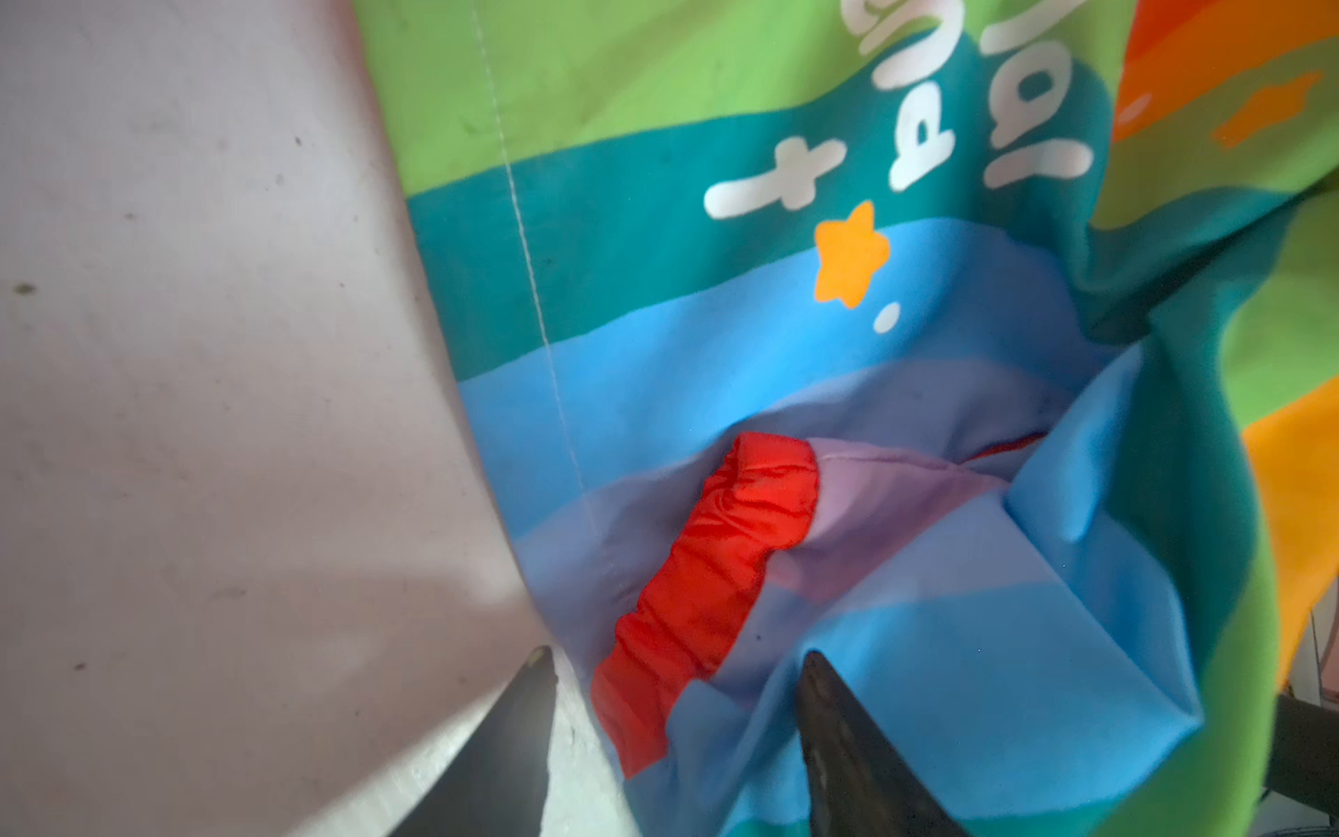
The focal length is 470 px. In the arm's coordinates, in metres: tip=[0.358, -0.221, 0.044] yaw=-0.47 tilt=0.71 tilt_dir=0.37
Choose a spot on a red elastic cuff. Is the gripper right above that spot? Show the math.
Red elastic cuff: pixel (717, 551)
Where the gripper would land: (643, 652)
Offset right in the image ≈ 0.016 m
Offset up in the image ≈ 0.020 m
Image right, in the arm's axes = (cos(yaw), sin(yaw)) = (cos(-0.47), sin(-0.47)) = (0.892, -0.453)
Image up, in the arm's axes = (-sin(yaw), cos(yaw)) = (0.453, 0.892)
Move = offset right * image right + offset up * image up = 0.016 * (0.892, -0.453) + 0.020 * (0.453, 0.892) = (0.023, 0.011) m
Goal = tip + move = (0.358, -0.221) + (0.023, 0.011) = (0.381, -0.210) m
Length of the move = sqrt(0.023^2 + 0.011^2) = 0.025 m
Lined up (within 0.02 m)? 0.025 >= 0.02, so no
